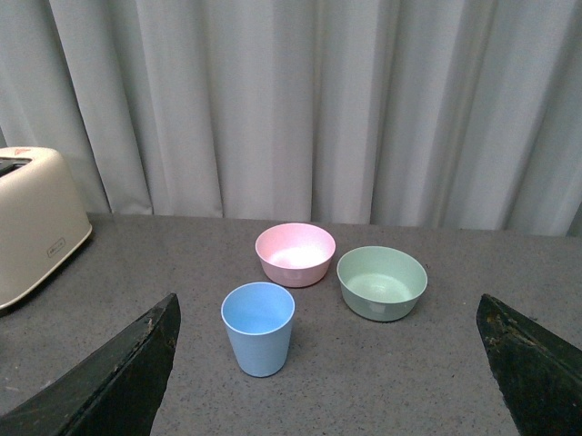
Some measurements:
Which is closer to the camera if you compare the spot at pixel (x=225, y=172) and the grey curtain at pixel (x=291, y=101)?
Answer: The nearer one is the grey curtain at pixel (x=291, y=101).
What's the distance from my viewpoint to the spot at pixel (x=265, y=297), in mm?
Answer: Around 418 millimeters.
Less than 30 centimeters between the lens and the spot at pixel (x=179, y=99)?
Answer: No.
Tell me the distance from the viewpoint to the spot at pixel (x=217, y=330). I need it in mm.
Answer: About 457 millimeters.
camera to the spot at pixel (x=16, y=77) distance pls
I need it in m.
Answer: Maybe 0.565 meters.
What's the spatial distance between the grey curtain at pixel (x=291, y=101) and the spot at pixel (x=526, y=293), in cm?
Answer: Roughly 45.0 centimeters in a straight line.
